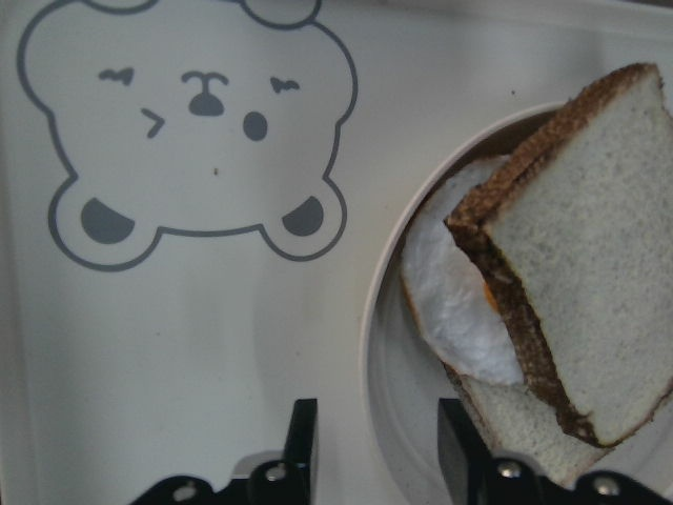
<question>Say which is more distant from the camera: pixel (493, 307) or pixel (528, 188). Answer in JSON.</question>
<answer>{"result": "pixel (493, 307)"}</answer>
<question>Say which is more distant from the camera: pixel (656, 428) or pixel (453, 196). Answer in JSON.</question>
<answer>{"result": "pixel (656, 428)"}</answer>
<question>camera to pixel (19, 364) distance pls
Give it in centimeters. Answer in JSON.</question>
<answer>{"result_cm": 16.2}</answer>
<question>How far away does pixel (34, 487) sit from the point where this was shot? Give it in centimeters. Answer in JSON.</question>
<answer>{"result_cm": 16.7}</answer>
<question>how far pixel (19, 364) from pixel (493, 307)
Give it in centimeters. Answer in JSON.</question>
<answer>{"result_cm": 16.6}</answer>
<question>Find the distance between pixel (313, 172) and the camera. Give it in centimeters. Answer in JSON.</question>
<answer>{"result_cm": 18.9}</answer>
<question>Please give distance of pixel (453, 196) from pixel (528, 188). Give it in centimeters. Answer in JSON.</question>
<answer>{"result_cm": 3.2}</answer>
